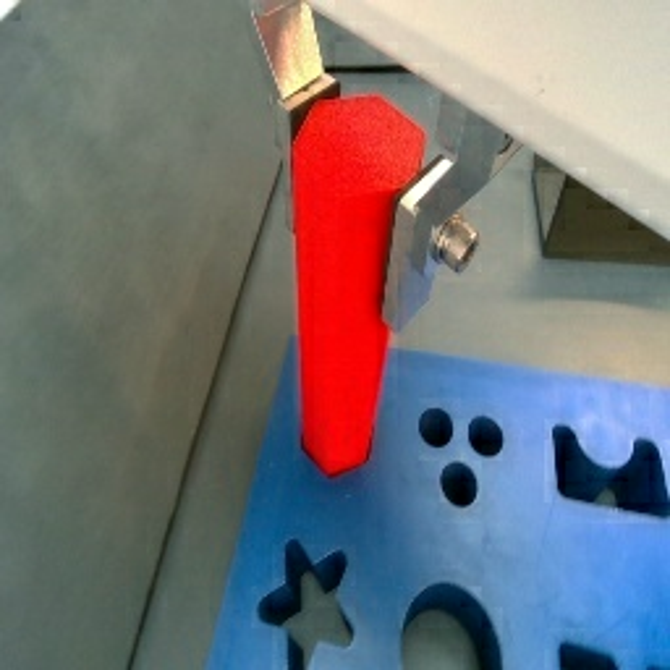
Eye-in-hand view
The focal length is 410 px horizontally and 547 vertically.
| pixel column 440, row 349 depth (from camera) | 31.0 centimetres. |
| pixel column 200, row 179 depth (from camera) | 34.9 centimetres. |
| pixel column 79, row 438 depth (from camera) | 24.0 centimetres. |
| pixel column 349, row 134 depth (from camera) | 12.4 centimetres. |
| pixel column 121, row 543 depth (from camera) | 24.2 centimetres. |
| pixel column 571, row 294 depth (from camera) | 31.9 centimetres. |
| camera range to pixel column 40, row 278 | 24.7 centimetres. |
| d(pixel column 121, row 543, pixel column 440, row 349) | 23.5 centimetres. |
